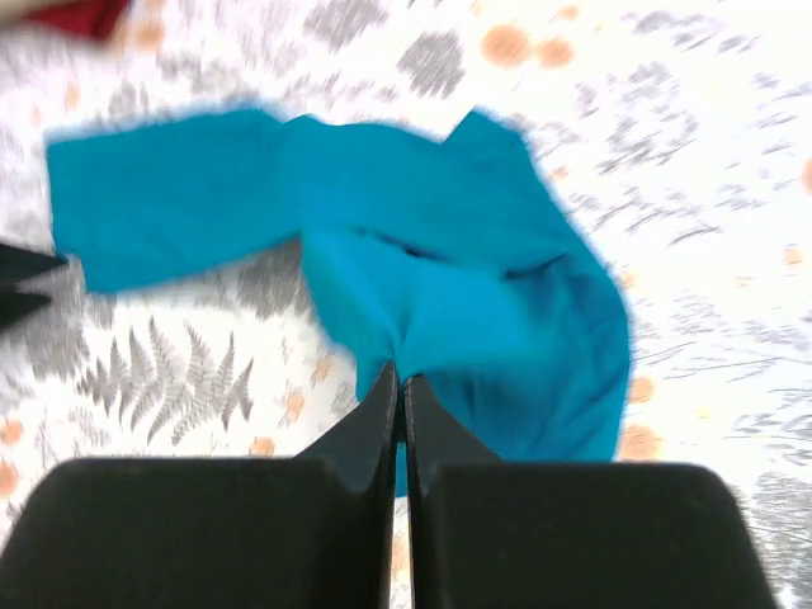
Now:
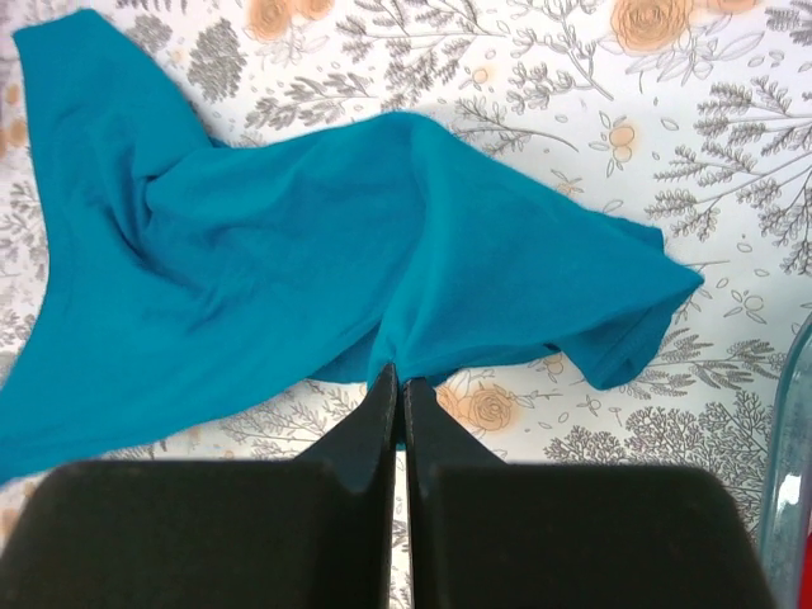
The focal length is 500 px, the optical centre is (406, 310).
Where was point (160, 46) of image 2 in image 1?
[372, 24]
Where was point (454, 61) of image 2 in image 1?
[671, 153]
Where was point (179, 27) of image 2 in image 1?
[400, 17]
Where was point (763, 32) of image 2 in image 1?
out of view
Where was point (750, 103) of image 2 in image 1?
out of view
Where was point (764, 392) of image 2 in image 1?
out of view
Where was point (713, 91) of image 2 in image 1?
out of view
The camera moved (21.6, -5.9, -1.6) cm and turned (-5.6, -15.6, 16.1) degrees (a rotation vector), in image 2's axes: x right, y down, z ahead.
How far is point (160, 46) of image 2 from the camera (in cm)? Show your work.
In image 1: (372, 24)
Lens distortion: small
Corrected for the turn = (372, 24) rotated by (5.6, 15.6, -16.1) degrees = (419, -40)
Parallax in x = 419 − 160 = 259 px
Pixels from centre = 419 − 406 = 13 px
Depth = (focal length × move right − pixels from centre × move ahead) ÷ parallax = (500 × 21.6 − 13 × (-1.6)) ÷ 259 = (10800 − (-20.8)) ÷ 259 = 10820.8 ÷ 259 = 41.8 cm
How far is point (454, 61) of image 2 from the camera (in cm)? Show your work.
In image 1: (671, 153)
Lens distortion: small
Corrected for the turn = (671, 153) rotated by (5.6, 15.6, -16.1) degrees = (817, -50)
Parallax in x = 817 − 454 = 363 px
Pixels from centre = 817 − 406 = 411 px
Depth = (focal length × move right − pixels from centre × move ahead) ÷ parallax = (500 × 21.6 − 411 × (-1.6)) ÷ 363 = (10800 − (-657.6)) ÷ 363 = 11457.6 ÷ 363 = 31.6 cm
